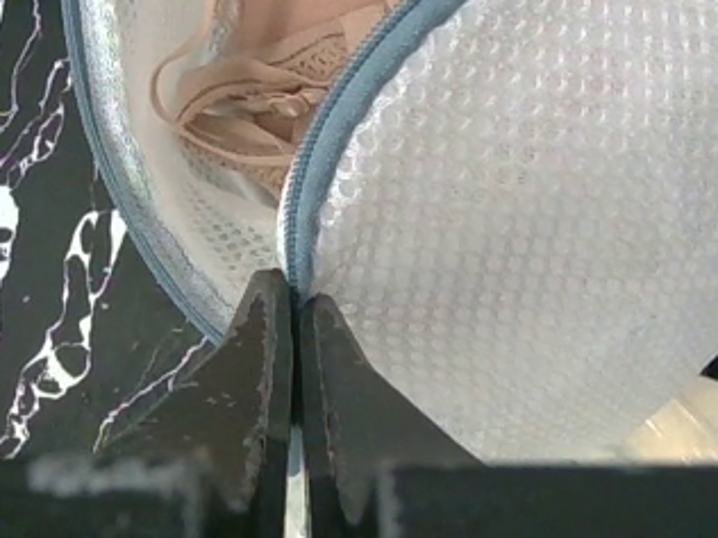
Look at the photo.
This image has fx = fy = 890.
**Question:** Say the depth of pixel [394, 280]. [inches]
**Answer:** Looks like 5.6 inches.

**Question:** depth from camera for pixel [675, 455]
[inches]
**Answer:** Pixel [675, 455] sits about 10.5 inches away.

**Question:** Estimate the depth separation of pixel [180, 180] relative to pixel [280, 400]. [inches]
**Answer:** 4.7 inches behind.

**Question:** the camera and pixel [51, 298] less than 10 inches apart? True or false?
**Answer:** False.

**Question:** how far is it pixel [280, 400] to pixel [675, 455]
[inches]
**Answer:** My estimate is 7.9 inches.

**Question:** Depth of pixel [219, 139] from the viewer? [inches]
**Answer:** It's about 9.1 inches away.

